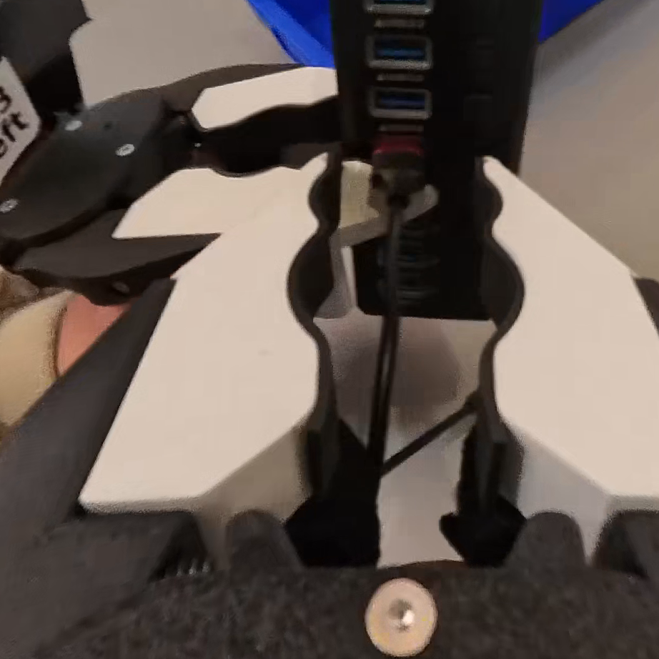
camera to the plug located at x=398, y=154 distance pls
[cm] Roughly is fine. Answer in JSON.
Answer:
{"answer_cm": 14}
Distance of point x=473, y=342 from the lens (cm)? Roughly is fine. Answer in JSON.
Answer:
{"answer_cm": 28}
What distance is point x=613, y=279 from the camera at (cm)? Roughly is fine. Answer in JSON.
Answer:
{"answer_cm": 9}
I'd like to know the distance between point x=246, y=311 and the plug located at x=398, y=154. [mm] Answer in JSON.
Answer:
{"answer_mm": 73}
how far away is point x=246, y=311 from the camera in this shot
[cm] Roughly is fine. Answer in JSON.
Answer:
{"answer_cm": 9}
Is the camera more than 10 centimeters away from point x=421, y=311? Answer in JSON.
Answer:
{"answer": true}
